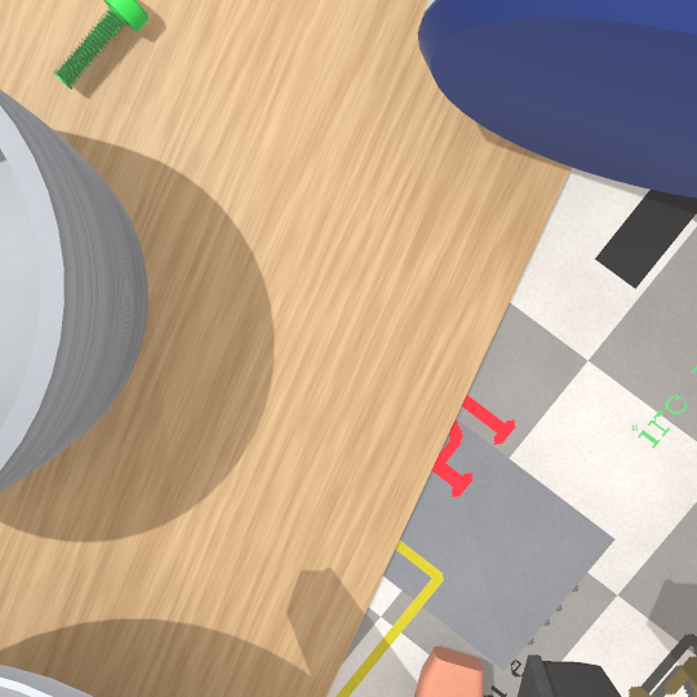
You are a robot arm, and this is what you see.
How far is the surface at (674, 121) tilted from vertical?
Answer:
0°
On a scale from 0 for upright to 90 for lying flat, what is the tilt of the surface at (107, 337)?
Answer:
2°
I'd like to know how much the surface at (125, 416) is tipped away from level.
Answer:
0°
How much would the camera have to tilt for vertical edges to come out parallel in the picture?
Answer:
87°
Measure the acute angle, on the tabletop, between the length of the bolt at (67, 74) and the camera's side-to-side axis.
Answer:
46°
